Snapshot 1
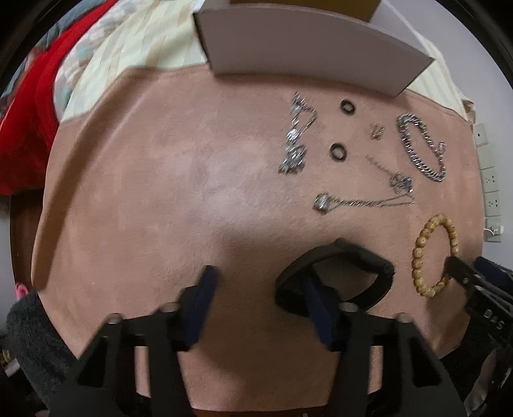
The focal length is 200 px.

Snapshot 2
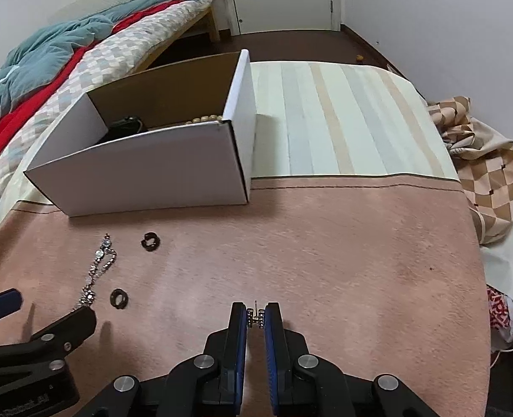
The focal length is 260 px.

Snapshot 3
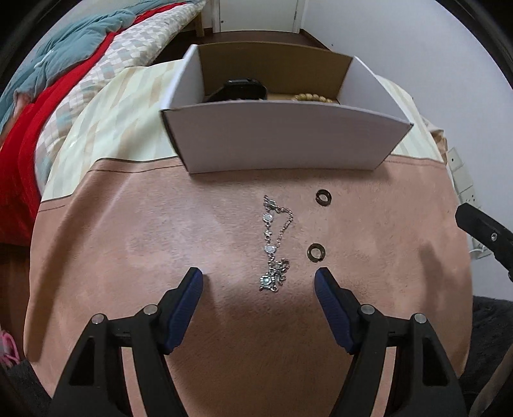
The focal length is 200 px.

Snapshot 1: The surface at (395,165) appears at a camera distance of 12.5 centimeters.
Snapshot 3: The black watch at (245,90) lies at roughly 16.8 centimeters from the camera.
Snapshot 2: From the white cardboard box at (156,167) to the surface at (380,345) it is 16.7 centimeters.
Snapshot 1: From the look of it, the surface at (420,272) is 11.8 centimeters from the camera.
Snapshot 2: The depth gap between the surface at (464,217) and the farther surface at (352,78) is 12.0 centimeters.
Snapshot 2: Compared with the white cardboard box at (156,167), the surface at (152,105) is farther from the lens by 8.5 centimeters.
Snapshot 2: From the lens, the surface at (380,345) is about 11.5 centimeters away.
